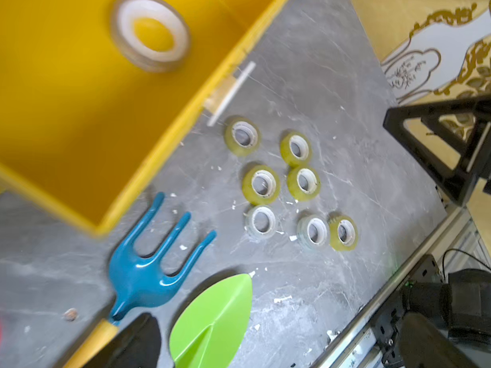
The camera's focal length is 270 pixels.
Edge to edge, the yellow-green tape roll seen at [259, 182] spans 5 cm.
